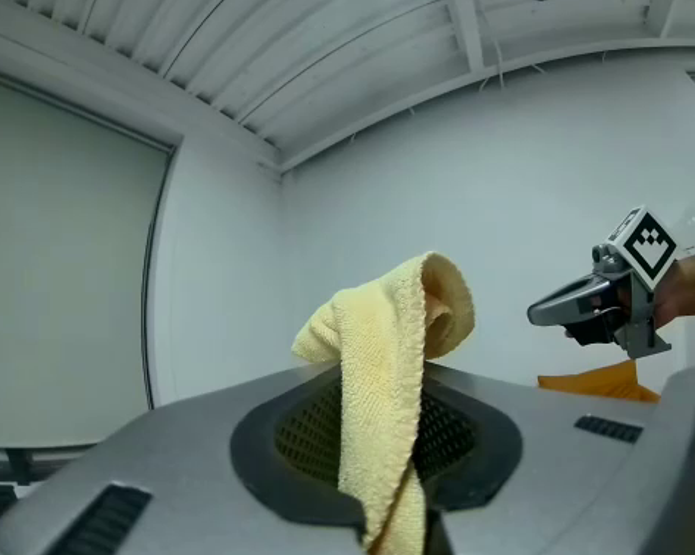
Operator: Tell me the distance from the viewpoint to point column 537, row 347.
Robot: About 1.00 metres.
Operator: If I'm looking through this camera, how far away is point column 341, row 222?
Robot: About 1.80 metres.
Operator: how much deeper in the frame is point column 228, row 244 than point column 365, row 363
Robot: About 1.53 metres.
